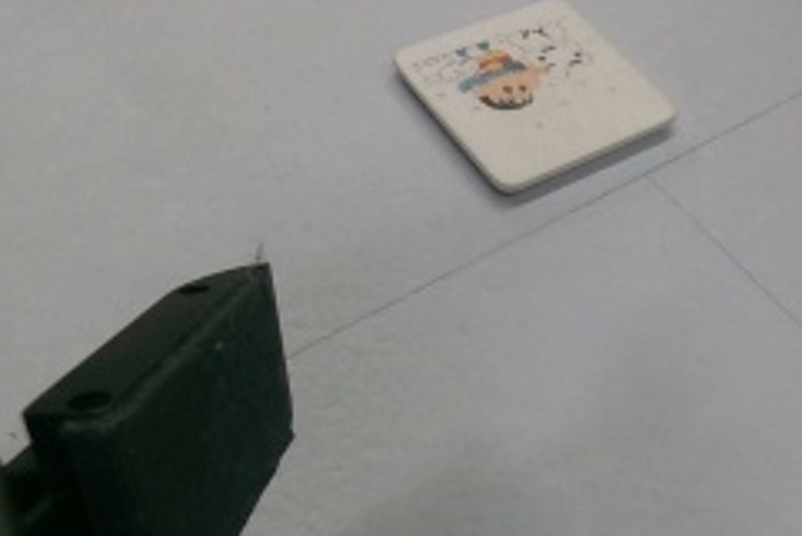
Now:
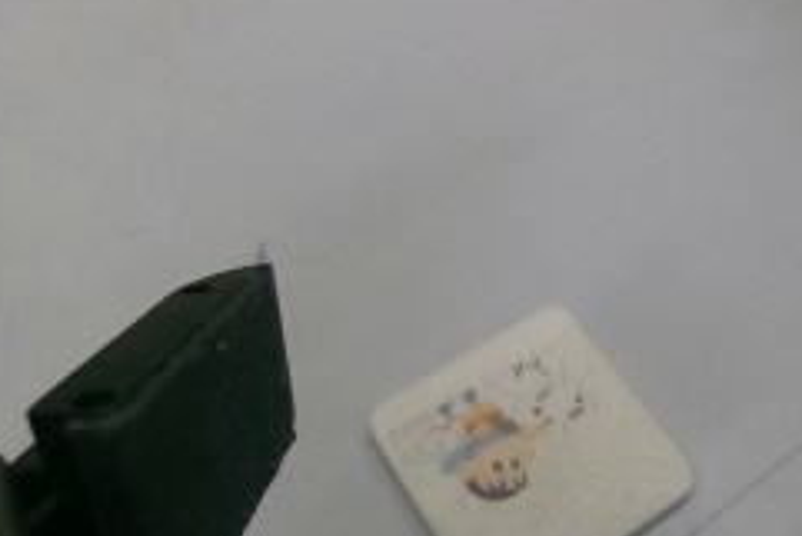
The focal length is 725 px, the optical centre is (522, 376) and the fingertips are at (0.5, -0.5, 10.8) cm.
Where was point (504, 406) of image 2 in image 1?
[513, 52]
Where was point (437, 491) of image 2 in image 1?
[456, 101]
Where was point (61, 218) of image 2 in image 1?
out of view
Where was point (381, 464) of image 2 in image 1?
[405, 92]
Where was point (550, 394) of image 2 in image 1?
[553, 49]
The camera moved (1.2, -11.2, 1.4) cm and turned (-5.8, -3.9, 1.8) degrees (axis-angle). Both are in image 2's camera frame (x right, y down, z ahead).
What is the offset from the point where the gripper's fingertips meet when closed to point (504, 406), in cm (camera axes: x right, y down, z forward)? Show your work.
Same point in image 1: (513, 52)
Lens distortion: small
With the camera's turn undone = (513, 52) rotated by (5.8, 3.9, -1.8) degrees = (551, -41)
Parallax in y = -41 − 406 = -447 px
Pixels from centre = -41 − 376 = -417 px
Depth = (focal length × move down − pixels from centre × move ahead) / parallax = (725 × (-11.2) − (-417) × 1.4) / (-447) = (-8120 − (-583.8)) / (-447) = -7536.2 / (-447) = 16.9 cm
Right of the camera = (x − centre x) × depth / focal length = (504 − 522) × 16.9 / 725 = -0.4 cm
Down from the camera = (y − centre y) × depth / focal length = (406 − 376) × 16.9 / 725 = 0.7 cm
From the fingertips = (right, down, depth) − fingertips = (-0.4, 0.7, 16.9) − (0.5, -0.5, 10.8) = (-0.9, 1.2, 6.1) cm
If I closed now, would that point be between the fingertips? no
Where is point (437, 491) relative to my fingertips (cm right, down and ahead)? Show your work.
Same point in image 1: (456, 101)
Lens distortion: small
With the camera's turn undone = (456, 101) rotated by (5.8, 3.9, -1.8) degrees = (494, 16)
Parallax in y = 16 − 491 = -475 px
Pixels from centre = 16 − 376 = -360 px
Depth = (focal length × move down − pixels from centre × move ahead) / parallax = (725 × (-11.2) − (-360) × 1.4) / (-475) = (-8120 − (-504)) / (-475) = -7616 / (-475) = 16.0 cm
Right of the camera = (x − centre x) × depth / focal length = (437 − 522) × 16.0 / 725 = -1.9 cm
Down from the camera = (y − centre y) × depth / focal length = (491 − 376) × 16.0 / 725 = 2.5 cm
From the fingertips = (right, down, depth) − fingertips = (-1.9, 2.5, 16.0) − (0.5, -0.5, 10.8) = (-2.4, 3.0, 5.2) cm
If I closed now, would that point be between the fingertips? no
